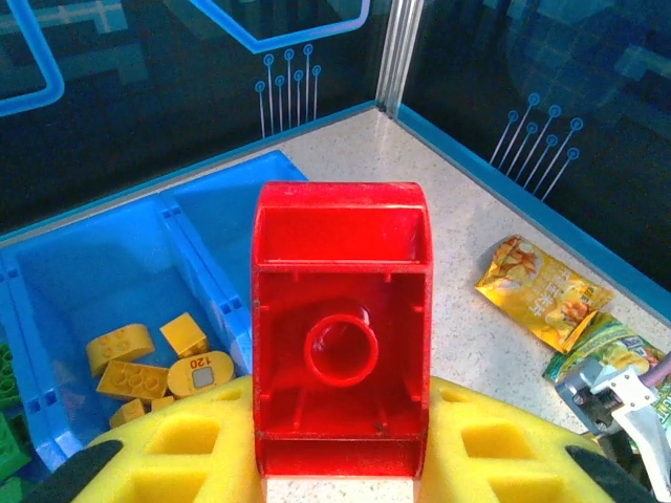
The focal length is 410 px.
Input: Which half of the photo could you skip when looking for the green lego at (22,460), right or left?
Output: right
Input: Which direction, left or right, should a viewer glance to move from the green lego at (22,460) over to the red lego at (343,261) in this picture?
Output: right
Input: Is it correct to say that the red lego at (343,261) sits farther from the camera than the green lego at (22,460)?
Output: no
